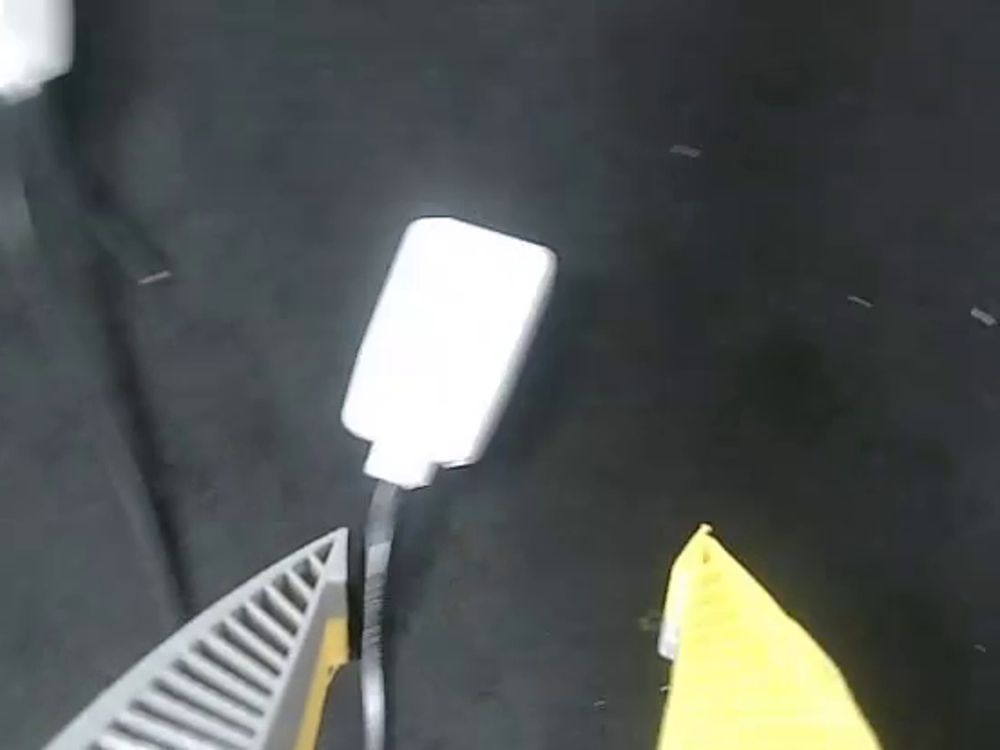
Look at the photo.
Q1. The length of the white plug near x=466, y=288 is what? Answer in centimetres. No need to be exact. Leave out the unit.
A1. 6

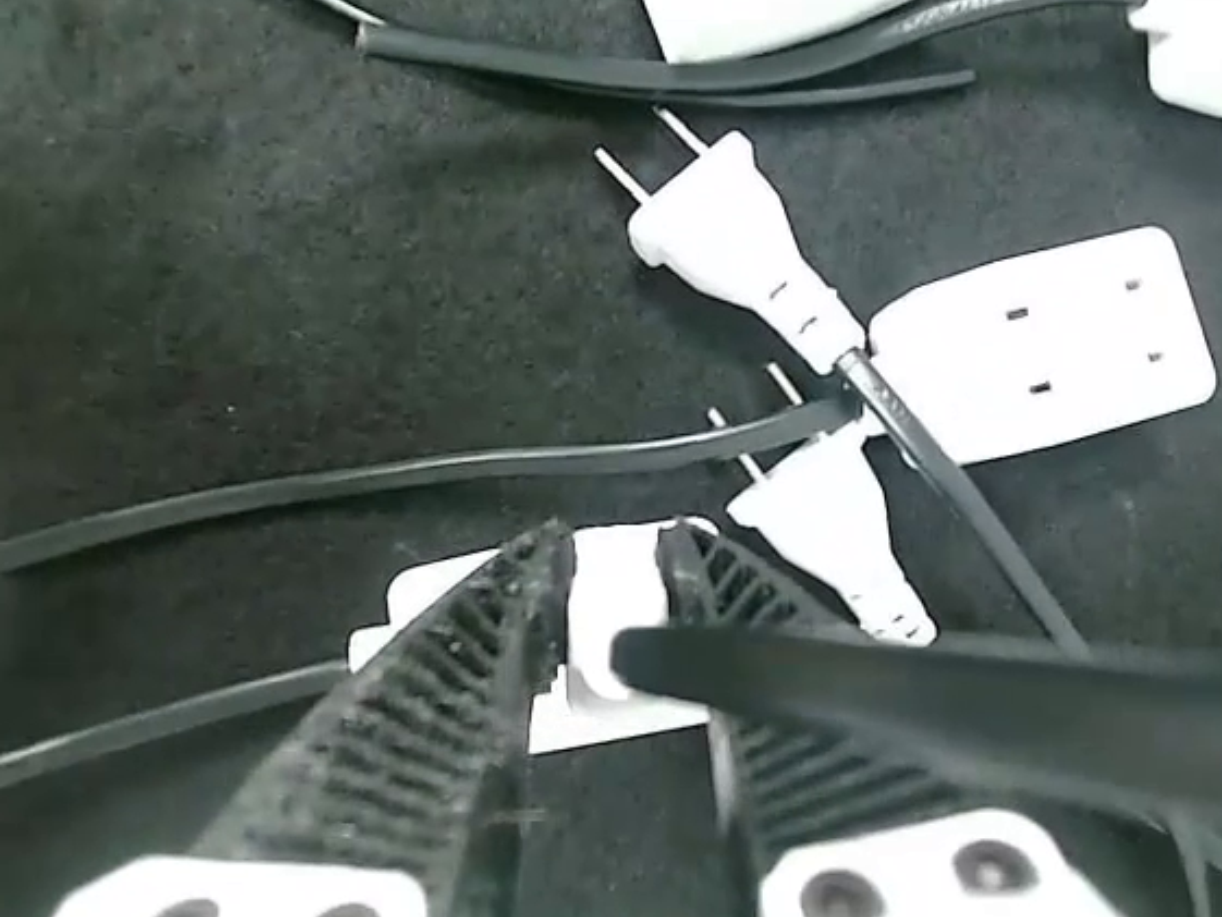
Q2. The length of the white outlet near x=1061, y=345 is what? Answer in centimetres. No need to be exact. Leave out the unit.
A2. 5

